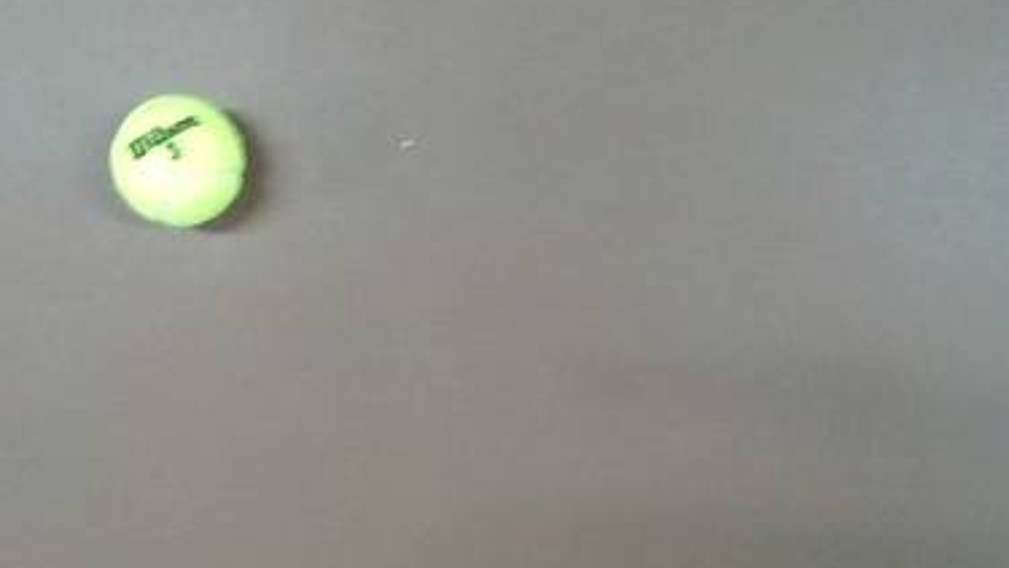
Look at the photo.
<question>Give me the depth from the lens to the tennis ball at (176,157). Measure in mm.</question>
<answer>540 mm</answer>
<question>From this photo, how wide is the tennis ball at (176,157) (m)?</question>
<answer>0.070 m</answer>
